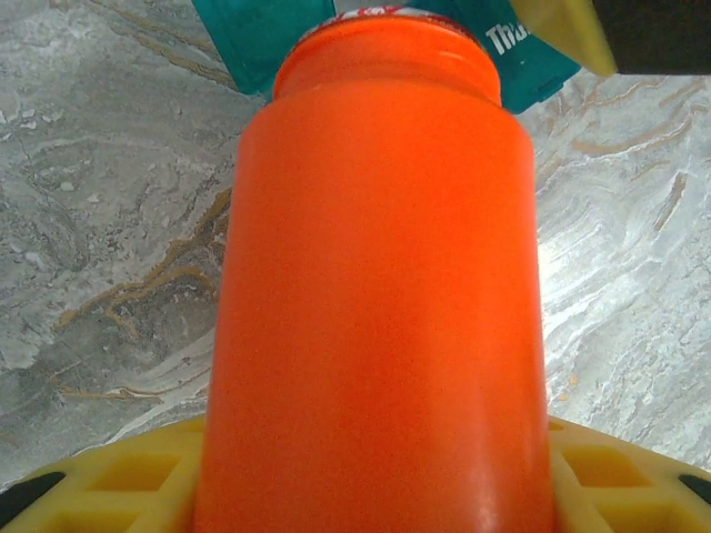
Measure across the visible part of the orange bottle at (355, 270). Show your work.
Real span ≈ 4.7 cm
Edge pixels: (224, 270), (538, 270)
Apparent span = 538 - 224 = 314 px
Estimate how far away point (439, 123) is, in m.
0.058
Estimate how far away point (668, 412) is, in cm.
17.8
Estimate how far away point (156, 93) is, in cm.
11.8
